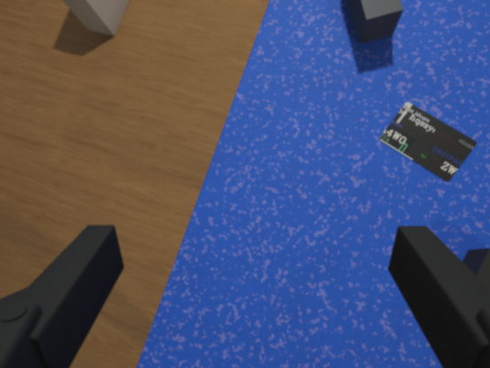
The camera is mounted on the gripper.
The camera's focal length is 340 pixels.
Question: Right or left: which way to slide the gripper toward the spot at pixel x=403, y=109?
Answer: Right

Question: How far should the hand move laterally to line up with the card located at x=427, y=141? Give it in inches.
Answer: 7.5 in to the right

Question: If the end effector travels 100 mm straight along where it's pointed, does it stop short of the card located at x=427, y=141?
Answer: Yes

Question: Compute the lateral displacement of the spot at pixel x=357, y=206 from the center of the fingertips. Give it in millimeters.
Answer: 116 mm to the right

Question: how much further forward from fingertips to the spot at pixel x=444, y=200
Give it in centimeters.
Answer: 24.6 cm

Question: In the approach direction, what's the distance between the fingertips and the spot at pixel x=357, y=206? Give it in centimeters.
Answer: 25.2 cm

